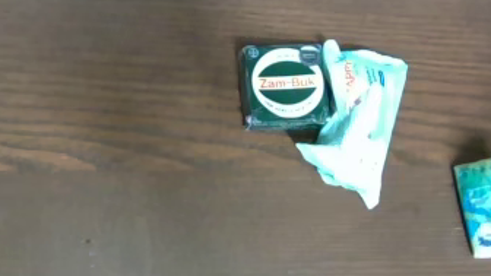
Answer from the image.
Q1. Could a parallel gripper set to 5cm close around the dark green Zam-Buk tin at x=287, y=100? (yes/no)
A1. No.

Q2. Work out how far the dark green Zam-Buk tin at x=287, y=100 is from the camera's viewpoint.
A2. 360mm.

